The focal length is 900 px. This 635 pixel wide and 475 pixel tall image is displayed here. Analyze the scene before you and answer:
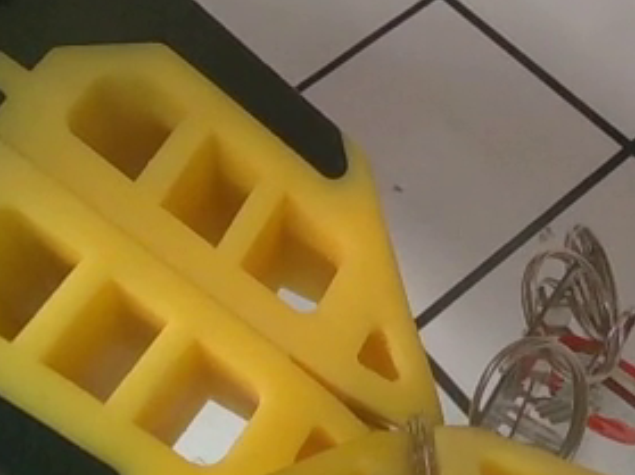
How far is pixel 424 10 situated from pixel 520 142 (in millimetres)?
71

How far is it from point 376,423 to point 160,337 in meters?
0.027

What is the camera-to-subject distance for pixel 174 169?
0.100m

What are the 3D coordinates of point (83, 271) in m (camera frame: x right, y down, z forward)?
(-0.023, 0.003, 0.094)

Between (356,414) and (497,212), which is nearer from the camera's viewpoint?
(356,414)

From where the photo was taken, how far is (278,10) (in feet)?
1.149

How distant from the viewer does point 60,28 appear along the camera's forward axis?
9.9cm

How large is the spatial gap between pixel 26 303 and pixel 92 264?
0.013m

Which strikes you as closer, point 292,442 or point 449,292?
point 292,442

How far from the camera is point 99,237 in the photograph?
0.094 m

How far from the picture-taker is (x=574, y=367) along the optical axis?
261 millimetres

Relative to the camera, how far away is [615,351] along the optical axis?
26.3 centimetres

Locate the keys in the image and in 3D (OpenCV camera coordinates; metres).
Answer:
(608, 369), at (0.085, 0.038, 0.260)

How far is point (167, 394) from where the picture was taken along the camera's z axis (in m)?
0.101

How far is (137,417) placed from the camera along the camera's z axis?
97 millimetres

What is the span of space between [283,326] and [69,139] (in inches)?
1.21

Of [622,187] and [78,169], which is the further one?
[622,187]

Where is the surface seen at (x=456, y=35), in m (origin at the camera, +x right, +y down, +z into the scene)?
(0.052, -0.076, 0.329)
